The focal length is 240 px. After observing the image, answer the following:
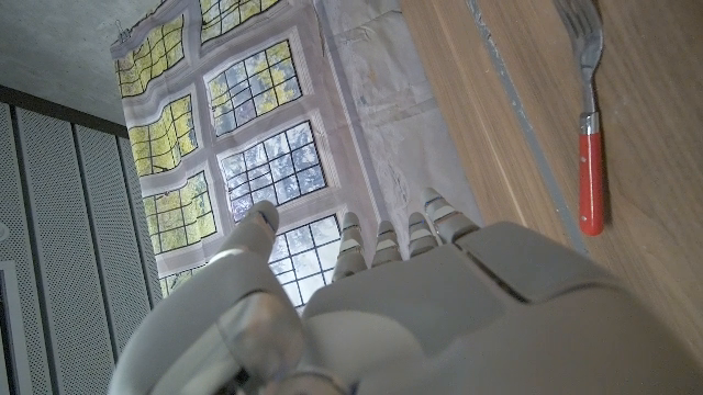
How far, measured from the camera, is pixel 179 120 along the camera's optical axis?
0.724m

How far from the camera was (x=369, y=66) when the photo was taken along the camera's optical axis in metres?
0.598

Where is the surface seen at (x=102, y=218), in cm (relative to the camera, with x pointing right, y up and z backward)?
(-117.0, -6.5, -117.5)

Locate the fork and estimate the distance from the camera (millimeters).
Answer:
(590, 121), 193 millimeters

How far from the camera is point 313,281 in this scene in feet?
1.885

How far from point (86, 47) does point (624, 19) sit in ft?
5.217

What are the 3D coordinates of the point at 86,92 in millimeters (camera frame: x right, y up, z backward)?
(-1268, 500, -1193)

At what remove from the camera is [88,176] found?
1.193m

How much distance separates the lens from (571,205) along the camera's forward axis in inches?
10.01

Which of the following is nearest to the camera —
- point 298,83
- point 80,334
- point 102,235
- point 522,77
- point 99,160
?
point 522,77

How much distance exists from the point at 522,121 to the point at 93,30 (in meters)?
1.478

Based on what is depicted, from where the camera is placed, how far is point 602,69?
0.582ft

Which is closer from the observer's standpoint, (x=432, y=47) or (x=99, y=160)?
(x=432, y=47)

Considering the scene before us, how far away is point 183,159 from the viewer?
713 mm

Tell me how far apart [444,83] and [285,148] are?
1.263 feet

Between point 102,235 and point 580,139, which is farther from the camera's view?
point 102,235

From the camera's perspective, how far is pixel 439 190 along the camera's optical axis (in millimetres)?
543

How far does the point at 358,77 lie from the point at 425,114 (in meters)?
0.184
